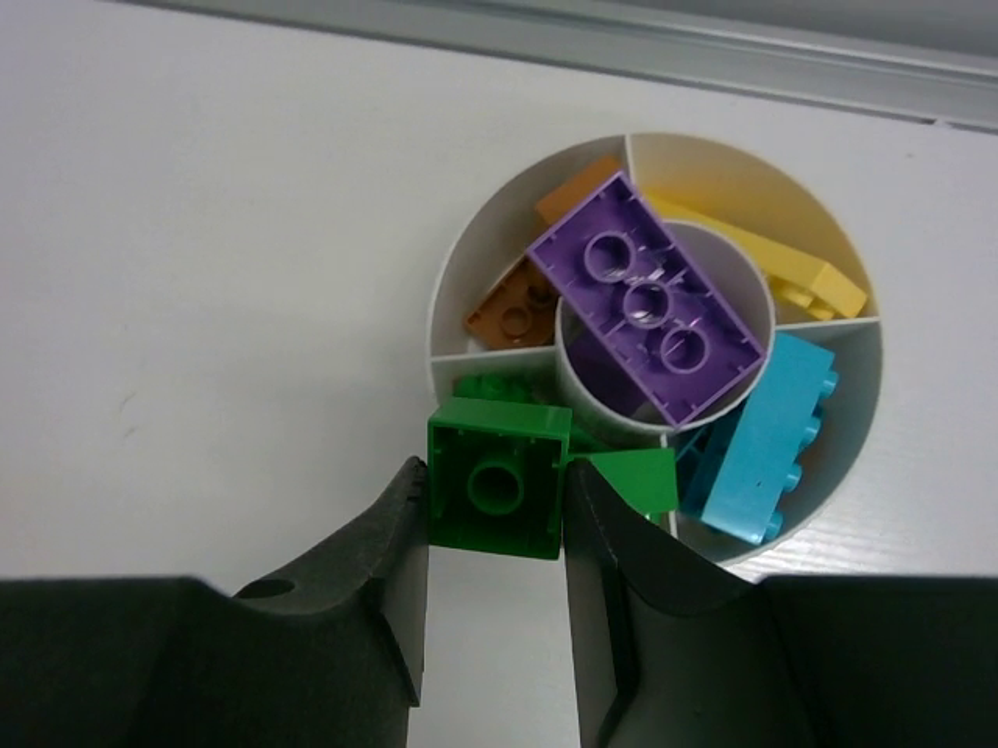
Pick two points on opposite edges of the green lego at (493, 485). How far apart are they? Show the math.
Actual size ≈ 3.4 cm
Opposite edges: (488, 550), (501, 402)
Apparent size = √((501 - 488)² + (550 - 402)²) = 149 px
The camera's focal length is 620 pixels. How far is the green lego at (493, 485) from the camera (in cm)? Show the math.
Depth = focal length · actual size / apparent size = 620 · 3.4 / 149 = 14.1 cm
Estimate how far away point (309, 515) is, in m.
0.292
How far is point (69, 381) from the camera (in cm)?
31.1
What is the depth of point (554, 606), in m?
0.278
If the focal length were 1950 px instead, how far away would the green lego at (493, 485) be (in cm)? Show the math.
Depth = focal length · actual size / apparent size = 1950 · 3.4 / 149 = 44.5 cm
